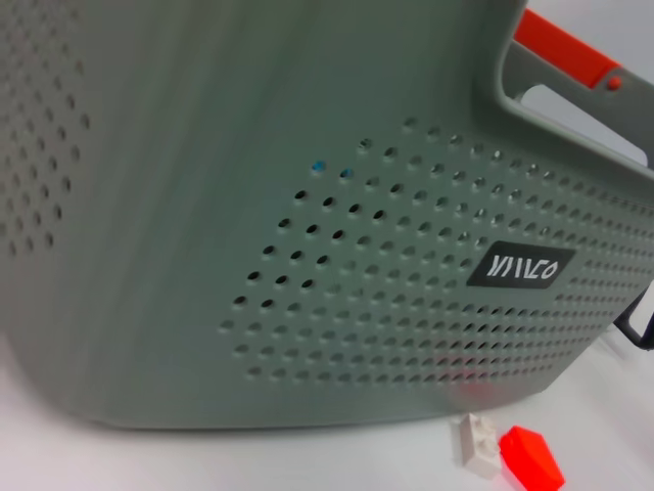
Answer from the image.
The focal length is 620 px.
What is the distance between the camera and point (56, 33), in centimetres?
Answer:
18.2 centimetres
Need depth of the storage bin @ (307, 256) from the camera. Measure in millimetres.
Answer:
191 millimetres
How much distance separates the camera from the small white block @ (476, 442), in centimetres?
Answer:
30.9 centimetres
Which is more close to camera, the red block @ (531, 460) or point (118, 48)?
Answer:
point (118, 48)
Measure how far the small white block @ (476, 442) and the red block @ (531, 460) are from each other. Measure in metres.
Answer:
0.032 metres
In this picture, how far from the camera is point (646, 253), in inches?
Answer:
12.3 inches
